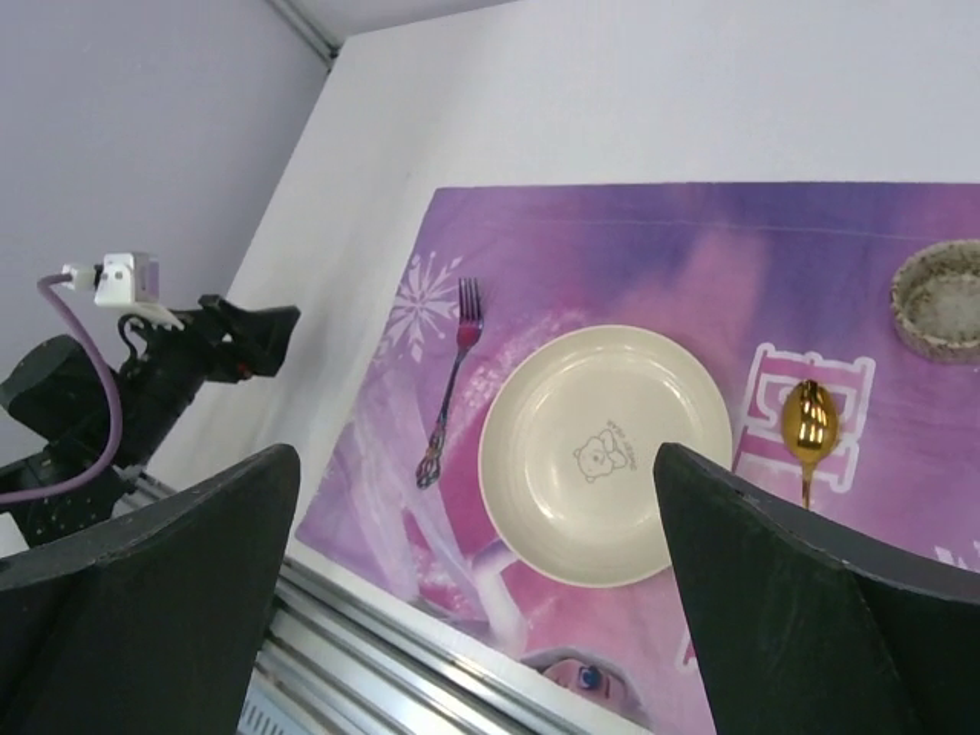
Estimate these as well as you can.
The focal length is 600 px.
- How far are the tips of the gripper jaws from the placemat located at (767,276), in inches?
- approx 15.1 in
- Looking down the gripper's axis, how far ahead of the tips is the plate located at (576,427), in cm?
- The plate located at (576,427): 19.7 cm.
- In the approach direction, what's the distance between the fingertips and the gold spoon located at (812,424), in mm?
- Close to 140 mm.
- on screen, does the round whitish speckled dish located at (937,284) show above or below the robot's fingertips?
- In the 2D image, the round whitish speckled dish located at (937,284) is above the robot's fingertips.
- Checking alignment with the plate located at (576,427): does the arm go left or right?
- Right, I think.
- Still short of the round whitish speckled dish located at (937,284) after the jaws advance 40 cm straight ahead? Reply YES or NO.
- NO
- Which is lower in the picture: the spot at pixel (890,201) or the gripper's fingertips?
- The gripper's fingertips are lower in the picture.
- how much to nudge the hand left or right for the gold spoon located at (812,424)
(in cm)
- 21.2 cm to the right, more or less.
